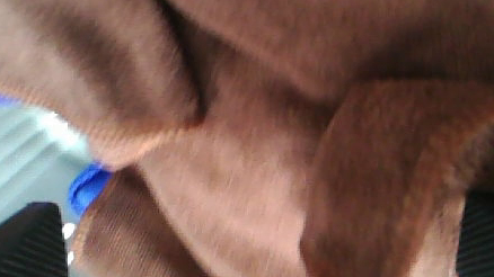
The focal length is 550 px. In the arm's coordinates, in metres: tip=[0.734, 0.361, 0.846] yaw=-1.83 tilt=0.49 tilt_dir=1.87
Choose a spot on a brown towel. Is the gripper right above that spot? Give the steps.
Brown towel: pixel (271, 72)
Spot straight below the gripper: (303, 155)
Error right in the image: about -0.012 m
Error up in the image: about 0.019 m
Image right, in the arm's axes = (cos(yaw), sin(yaw)) = (cos(-1.83), sin(-1.83)) = (-0.256, -0.967)
Image up, in the arm's axes = (-sin(yaw), cos(yaw)) = (0.967, -0.256)
Move = error right * image right + error up * image up = -0.012 * (-0.256, -0.967) + 0.019 * (0.967, -0.256) = (0.021, 0.007) m
Goal = tip + move = (0.734, 0.361) + (0.021, 0.007) = (0.755, 0.368) m
Distance to move = sqrt(0.021^2 + 0.007^2) = 0.022 m
Lined up (within 0.02 m)? 0.022 >= 0.02, so no
